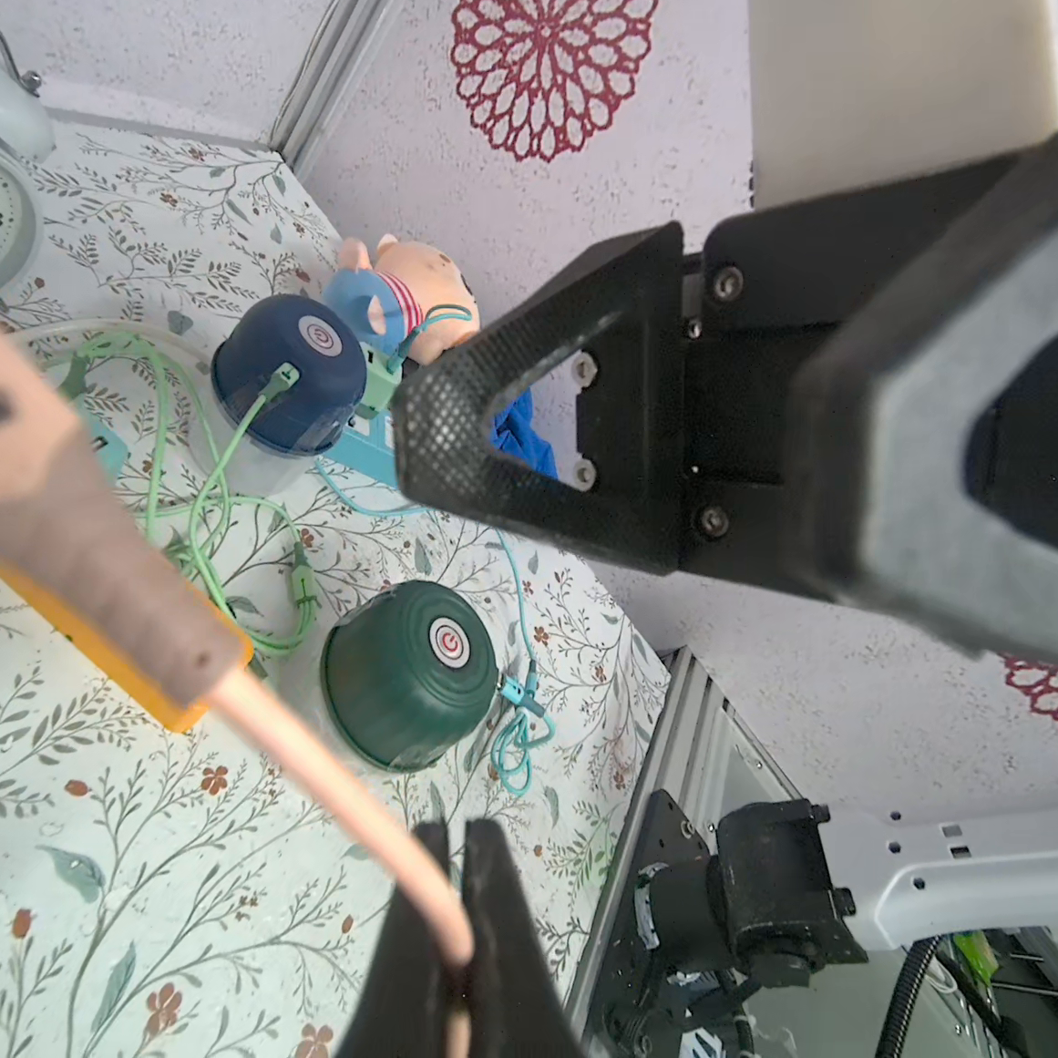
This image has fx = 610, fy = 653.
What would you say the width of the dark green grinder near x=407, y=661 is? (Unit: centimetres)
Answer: 8.9 centimetres
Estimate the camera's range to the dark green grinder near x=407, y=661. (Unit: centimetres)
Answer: 29.3 centimetres
